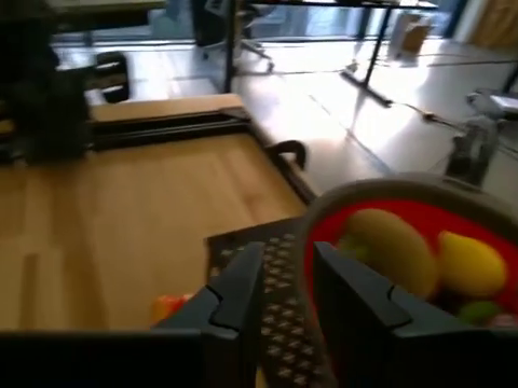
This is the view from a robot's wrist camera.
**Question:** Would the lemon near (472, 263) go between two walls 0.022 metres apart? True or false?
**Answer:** False

